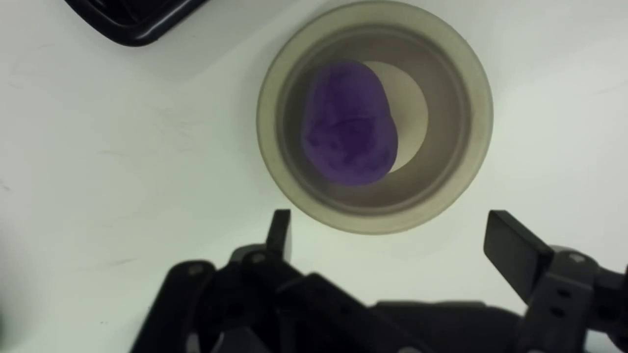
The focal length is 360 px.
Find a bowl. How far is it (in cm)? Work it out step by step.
Pixel: (269, 117)
Opposite edges: (294, 205), (454, 29)
Apparent size = sqrt((454 - 294)**2 + (205 - 29)**2) = 238 px
Actual size ~ 15.6 cm
Depth = focal length * actual size / apparent size = 360 * 15.6 / 238 = 23.6 cm
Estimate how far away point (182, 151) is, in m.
0.31
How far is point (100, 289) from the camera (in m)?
0.36
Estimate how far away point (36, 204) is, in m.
0.34
